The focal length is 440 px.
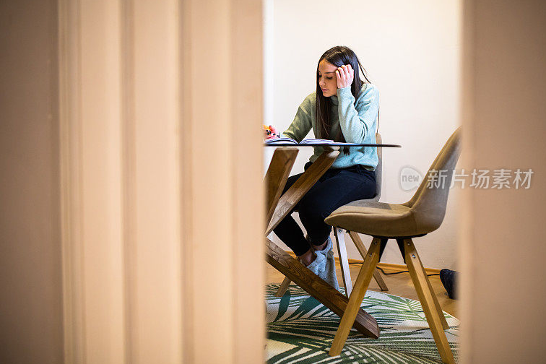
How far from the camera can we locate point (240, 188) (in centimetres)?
53

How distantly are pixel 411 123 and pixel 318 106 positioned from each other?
775mm

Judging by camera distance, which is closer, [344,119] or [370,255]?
[370,255]

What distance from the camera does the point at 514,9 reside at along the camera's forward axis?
16.0 inches

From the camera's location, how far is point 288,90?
311 centimetres

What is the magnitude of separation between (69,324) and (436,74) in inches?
93.0

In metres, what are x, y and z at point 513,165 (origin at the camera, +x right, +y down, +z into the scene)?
(0.23, -0.02, 0.41)

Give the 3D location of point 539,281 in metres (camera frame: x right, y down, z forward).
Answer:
(0.25, 0.09, 0.41)

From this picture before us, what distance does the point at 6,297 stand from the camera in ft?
2.13

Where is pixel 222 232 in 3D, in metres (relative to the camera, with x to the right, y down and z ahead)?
(-0.06, 0.06, 0.53)

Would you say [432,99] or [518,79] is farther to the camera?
[432,99]

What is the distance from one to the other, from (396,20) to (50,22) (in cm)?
237

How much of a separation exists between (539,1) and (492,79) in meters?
0.08

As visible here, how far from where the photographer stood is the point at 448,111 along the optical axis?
2.43 m

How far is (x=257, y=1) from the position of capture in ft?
1.71

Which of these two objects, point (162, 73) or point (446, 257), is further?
point (446, 257)

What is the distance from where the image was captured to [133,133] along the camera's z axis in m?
0.55

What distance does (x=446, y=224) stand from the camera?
2.49 m

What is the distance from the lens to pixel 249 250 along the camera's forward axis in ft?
1.75

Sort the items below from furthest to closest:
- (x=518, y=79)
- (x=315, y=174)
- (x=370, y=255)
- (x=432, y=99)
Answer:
(x=432, y=99)
(x=315, y=174)
(x=370, y=255)
(x=518, y=79)

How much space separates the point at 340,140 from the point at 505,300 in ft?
5.34

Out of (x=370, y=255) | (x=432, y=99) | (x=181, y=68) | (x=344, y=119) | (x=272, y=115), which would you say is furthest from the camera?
(x=272, y=115)

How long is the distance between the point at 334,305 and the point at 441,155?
622 millimetres
